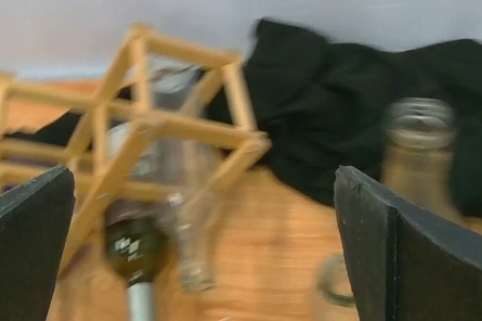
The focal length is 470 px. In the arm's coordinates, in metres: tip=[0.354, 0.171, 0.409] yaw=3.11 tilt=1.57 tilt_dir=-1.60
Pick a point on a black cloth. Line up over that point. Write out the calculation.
Black cloth: at (374, 98)
Spot straight below the gripper: below the image
Error right in the image ≈ 0.102 m
Error up in the image ≈ 0.290 m
Image right, in the arm's axes = (cos(yaw), sin(yaw)) = (cos(3.11), sin(3.11)) = (-1.000, 0.032)
Image up, in the arm's axes = (-sin(yaw), cos(yaw)) = (-0.032, -1.000)
Move = error right × image right + error up × image up = 0.102 × (-1.000, 0.032) + 0.290 × (-0.032, -1.000) = (-0.111, -0.287) m
New position = tip + move = (0.354, 0.171) + (-0.111, -0.287) = (0.243, -0.116) m
Length of the move = √((-0.111)² + (-0.287)²) = 0.308 m
Lined up already (within 0.02 m)? 0.308 ≥ 0.02, so no
